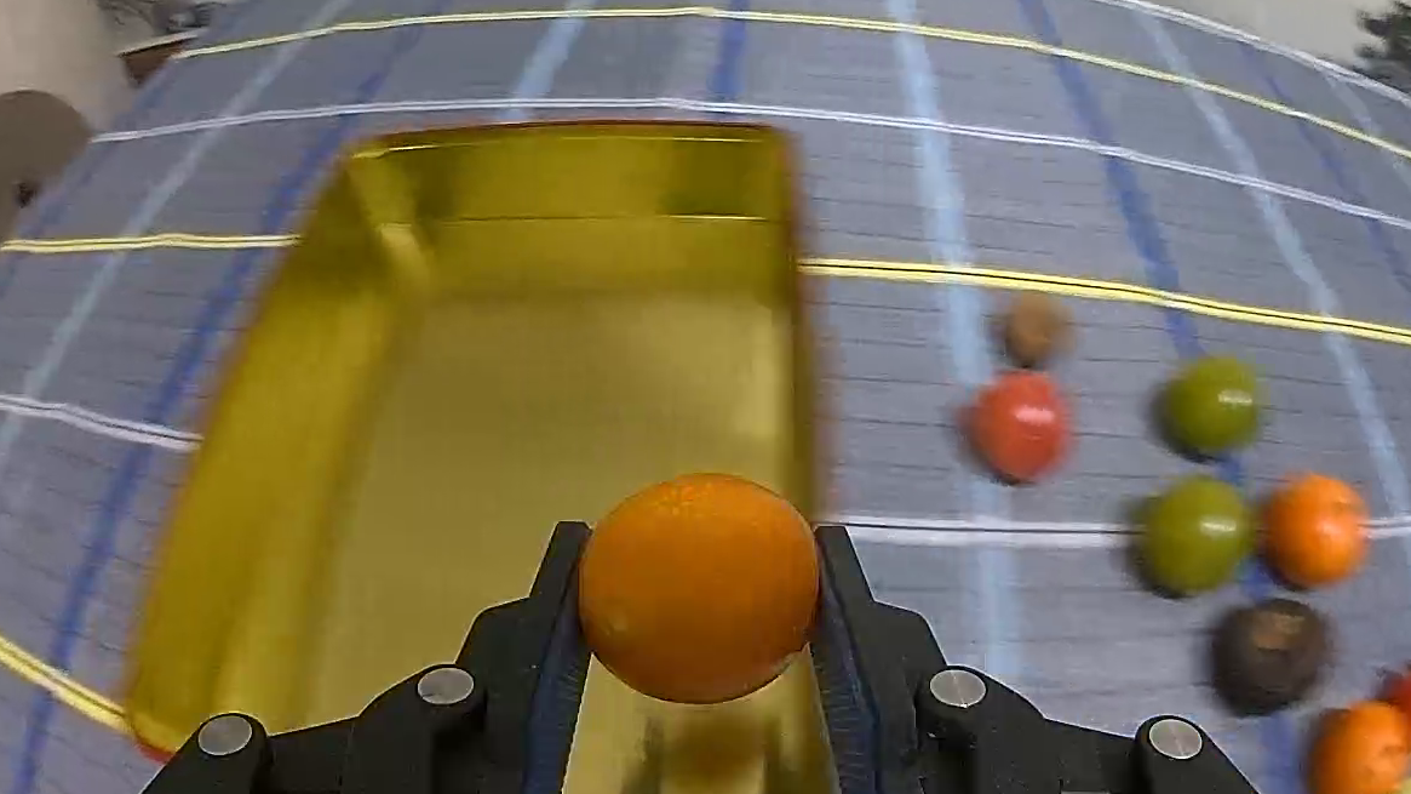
- To make the small red tomato located at (1020, 418) as far from the camera as the smooth orange fruit located at (697, 571), which way would the small red tomato located at (1020, 418) need to move, away from the camera or toward the camera?
[A] toward the camera [B] away from the camera
- [A]
- If a laser pointer's dot moved from the smooth orange fruit located at (697, 571) to the small red tomato located at (1020, 418) on a screen displaying this picture, would it travel right or left?
[A] left [B] right
- [B]
- To make 'the smooth orange fruit located at (697, 571) is ___ the camera than the small red tomato located at (1020, 418)' true, which would you put in the blank, farther from or closer to?
[A] farther from [B] closer to
- [B]
